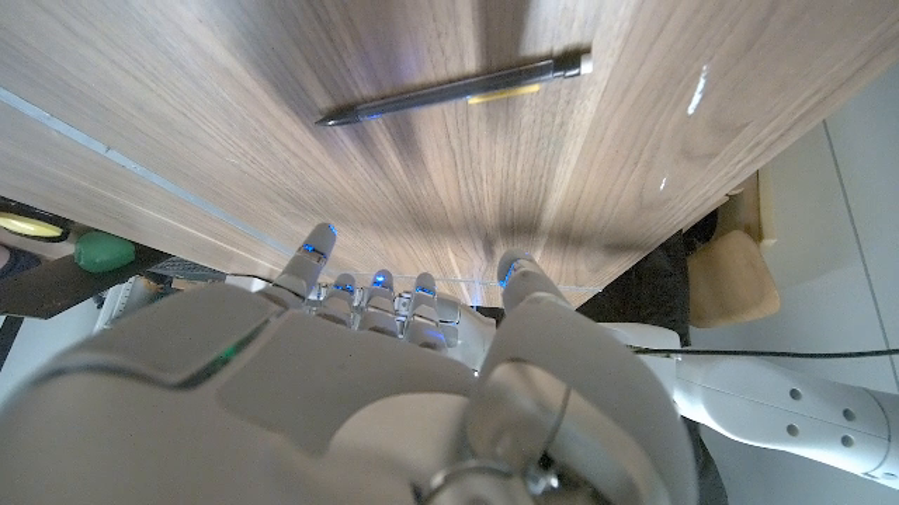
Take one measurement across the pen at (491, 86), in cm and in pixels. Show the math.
Physical span ≈ 13.7 cm
Edge pixels: (334, 126), (592, 61)
Apparent span = √((592 - 334)² + (126 - 61)²) = 266 px
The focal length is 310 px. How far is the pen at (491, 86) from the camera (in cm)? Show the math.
Distance from the camera = focal length · physical span / apparent span = 310 · 13.7 / 266 = 16.0 cm
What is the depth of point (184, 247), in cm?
49.5
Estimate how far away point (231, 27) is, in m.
0.14
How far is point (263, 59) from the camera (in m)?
0.15
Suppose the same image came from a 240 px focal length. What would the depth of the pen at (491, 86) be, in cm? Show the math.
Distance from the camera = focal length · physical span / apparent span = 240 · 13.7 / 266 = 12.4 cm
